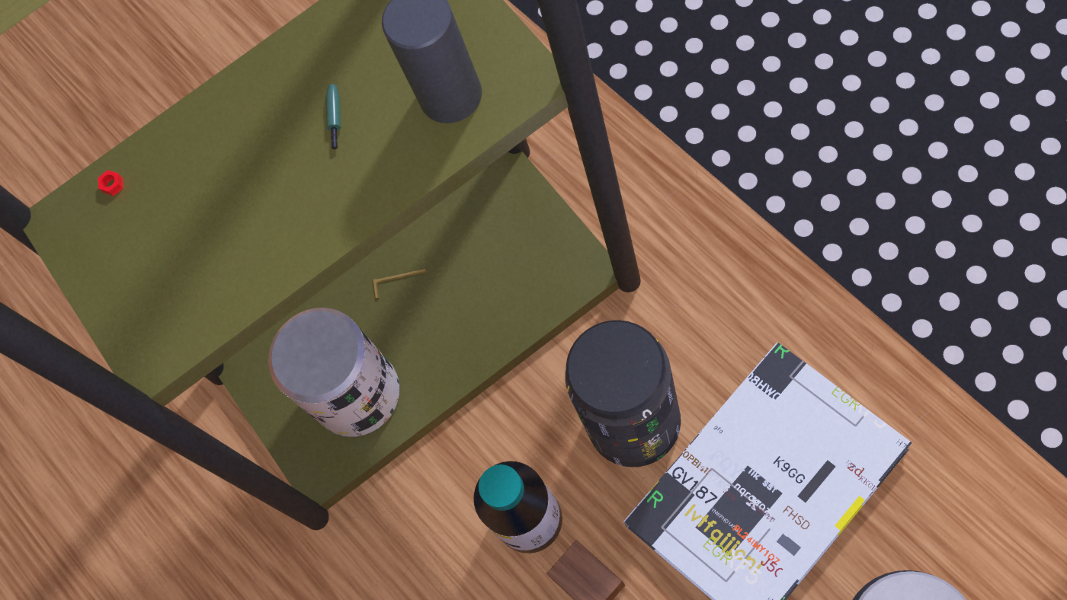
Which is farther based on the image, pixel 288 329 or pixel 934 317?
pixel 934 317

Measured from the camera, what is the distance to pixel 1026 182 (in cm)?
169.9

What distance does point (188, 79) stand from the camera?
121.8cm

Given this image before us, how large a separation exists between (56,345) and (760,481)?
0.54 metres

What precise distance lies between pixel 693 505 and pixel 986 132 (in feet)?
3.17

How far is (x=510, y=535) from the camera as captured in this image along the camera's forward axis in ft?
3.09

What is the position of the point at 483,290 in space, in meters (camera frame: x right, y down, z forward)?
(-0.041, -0.008, 1.077)

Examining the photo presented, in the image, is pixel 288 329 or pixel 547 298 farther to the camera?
pixel 547 298

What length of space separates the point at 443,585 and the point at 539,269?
26.5 centimetres

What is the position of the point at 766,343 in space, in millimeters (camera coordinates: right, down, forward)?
(186, 35, 1042)

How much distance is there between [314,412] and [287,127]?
0.875 feet

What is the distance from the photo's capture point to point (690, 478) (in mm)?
991

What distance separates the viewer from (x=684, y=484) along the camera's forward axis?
0.99m

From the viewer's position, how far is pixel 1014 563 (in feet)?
3.13

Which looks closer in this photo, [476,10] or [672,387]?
[476,10]

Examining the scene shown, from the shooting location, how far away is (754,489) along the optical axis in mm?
980

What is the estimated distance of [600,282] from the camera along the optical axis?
3.488 feet
